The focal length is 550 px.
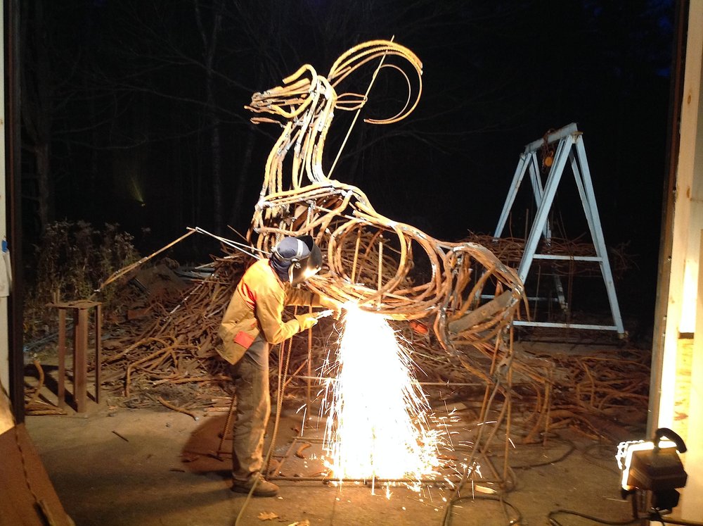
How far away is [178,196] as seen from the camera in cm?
2097

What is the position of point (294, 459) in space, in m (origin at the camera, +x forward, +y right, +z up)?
(4.49, -0.47, -1.61)

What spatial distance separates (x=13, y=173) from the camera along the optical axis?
2949mm

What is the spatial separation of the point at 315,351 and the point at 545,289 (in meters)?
8.08

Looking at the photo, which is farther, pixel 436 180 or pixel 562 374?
pixel 436 180

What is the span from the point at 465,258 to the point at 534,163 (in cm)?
591

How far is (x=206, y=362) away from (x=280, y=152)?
11.2 feet

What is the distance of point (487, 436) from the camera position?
5004mm

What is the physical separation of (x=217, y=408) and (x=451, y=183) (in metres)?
13.3

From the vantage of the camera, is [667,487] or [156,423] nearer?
[667,487]

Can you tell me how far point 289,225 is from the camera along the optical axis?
4129mm

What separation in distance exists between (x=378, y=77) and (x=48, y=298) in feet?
27.9

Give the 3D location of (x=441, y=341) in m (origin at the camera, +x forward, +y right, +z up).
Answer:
(3.62, 0.60, -0.52)

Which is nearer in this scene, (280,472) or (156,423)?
(280,472)

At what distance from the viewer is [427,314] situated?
3676 mm

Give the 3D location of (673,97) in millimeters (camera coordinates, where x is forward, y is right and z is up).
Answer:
(2951, 1736, 892)

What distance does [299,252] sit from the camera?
3.68m

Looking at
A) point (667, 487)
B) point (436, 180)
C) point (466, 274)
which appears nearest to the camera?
point (667, 487)

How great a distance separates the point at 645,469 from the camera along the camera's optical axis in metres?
2.66

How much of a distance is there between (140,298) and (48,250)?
2100 millimetres

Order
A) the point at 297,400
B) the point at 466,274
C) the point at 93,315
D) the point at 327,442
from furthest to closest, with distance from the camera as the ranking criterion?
the point at 93,315 → the point at 297,400 → the point at 327,442 → the point at 466,274

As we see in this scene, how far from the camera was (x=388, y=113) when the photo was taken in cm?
1284

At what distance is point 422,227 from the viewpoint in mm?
16125
